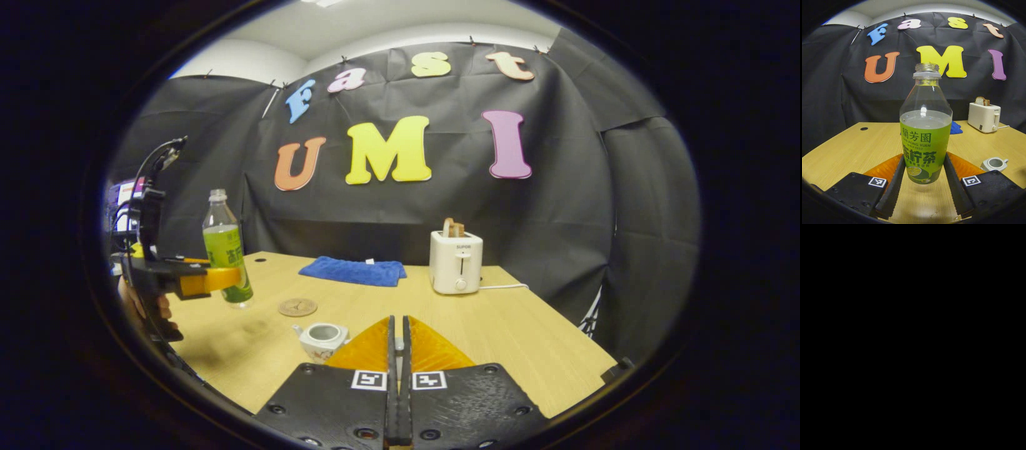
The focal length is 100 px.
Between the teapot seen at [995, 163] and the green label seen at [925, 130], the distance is 23 centimetres.
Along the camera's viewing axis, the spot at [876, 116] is 71 centimetres out.
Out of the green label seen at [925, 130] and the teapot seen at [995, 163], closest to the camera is the green label.
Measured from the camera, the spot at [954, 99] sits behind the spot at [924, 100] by 52 centimetres.
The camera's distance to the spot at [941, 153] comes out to 10 centimetres.
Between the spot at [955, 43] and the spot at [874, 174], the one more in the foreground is the spot at [874, 174].
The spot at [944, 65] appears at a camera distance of 58 centimetres.
